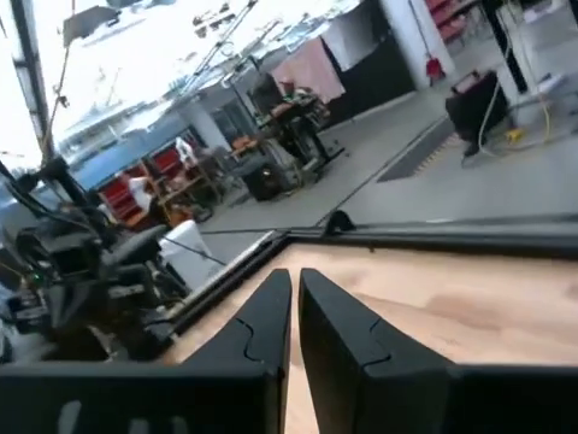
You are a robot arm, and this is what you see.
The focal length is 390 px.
Operator: Check: pixel 141,358 nearer than 40 centimetres to camera?
Robot: No.
Operator: Check: pixel 163,333 nearer than 40 centimetres to camera?
Robot: No.
Operator: Check: pixel 489,330 nearer than 60 centimetres to camera?
Robot: Yes.
Operator: Check: pixel 353,410 nearer than 9.9 centimetres to camera?
Robot: Yes.
Operator: Check: pixel 202,312 nearer than 200 centimetres to camera?
Robot: Yes.
